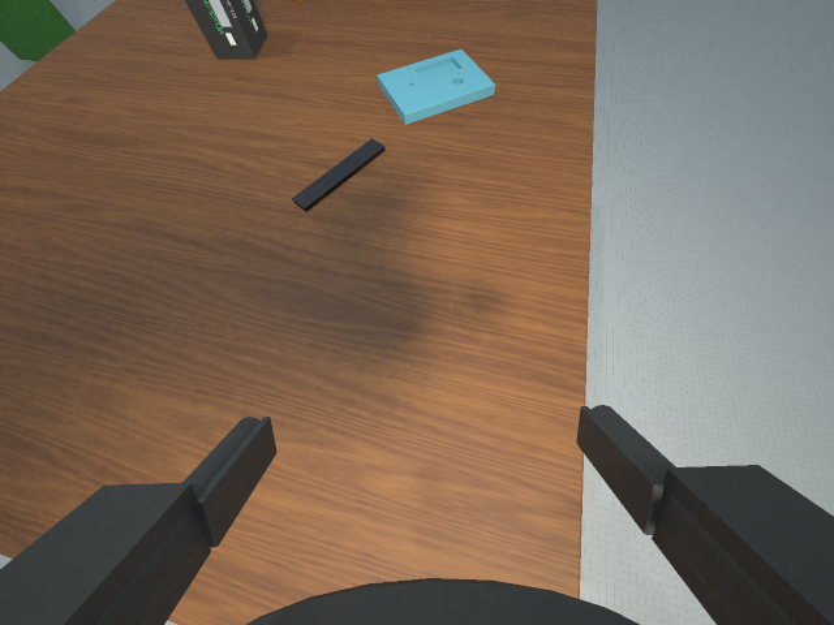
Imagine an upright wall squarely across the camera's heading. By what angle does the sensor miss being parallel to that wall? 66°.
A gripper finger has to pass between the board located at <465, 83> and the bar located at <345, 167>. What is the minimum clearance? 4 centimeters.
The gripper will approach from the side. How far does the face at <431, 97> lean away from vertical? 89°.
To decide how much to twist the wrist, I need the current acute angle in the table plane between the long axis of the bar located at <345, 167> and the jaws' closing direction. 47°.
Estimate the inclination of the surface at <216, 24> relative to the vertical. 0°.
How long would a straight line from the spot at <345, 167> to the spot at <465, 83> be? 17 centimeters.
